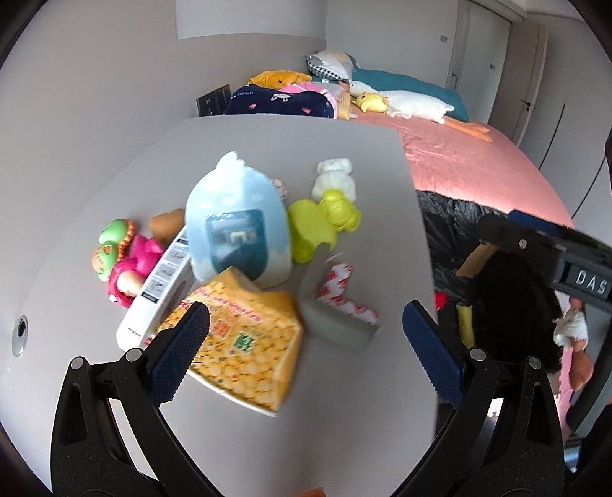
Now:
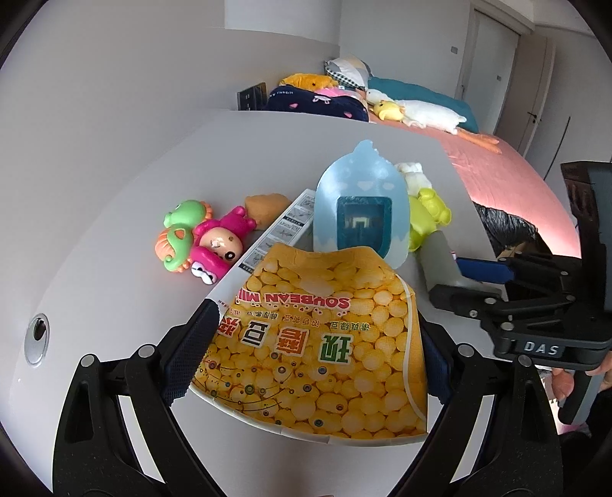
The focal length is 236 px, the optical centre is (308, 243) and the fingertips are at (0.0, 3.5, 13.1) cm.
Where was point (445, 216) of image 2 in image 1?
[353, 219]
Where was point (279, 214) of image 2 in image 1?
[176, 236]
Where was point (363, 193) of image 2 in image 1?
[229, 209]
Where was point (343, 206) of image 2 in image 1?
[211, 224]
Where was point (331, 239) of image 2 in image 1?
[205, 257]
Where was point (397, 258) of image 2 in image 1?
[280, 273]
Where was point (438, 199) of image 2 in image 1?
[348, 201]
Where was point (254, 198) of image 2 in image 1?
[157, 218]
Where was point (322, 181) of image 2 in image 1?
[191, 202]
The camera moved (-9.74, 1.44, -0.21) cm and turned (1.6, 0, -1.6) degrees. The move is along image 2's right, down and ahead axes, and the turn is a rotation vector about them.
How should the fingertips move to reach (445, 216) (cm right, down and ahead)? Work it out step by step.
In image 1: (353, 219)
Lens distortion: too large to triangulate
Depth ~ 20.8 cm
Right of the camera ~ 13.8 cm
Down from the camera ~ -2.8 cm
From the fingertips = (right, down, depth) - fingertips = (13.8, -2.8, 20.8) - (0.0, 3.5, 13.1) = (13.8, -6.3, 7.7) cm
Is that point where the fingertips would close? no
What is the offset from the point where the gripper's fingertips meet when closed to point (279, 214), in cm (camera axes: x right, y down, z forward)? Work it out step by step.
In image 1: (176, 236)
Lens distortion: too large to triangulate
Depth ~ 20.0 cm
Right of the camera = (x - centre x) * depth / focal length = (279 - 308) * 20.0 / 236 = -2.5 cm
Down from the camera = (y - centre y) * depth / focal length = (214 - 243) * 20.0 / 236 = -2.5 cm
From the fingertips = (right, down, depth) - fingertips = (-2.5, -2.5, 20.0) - (0.0, 3.5, 13.1) = (-2.5, -6.0, 6.9) cm
Is that point where the fingertips would close? no
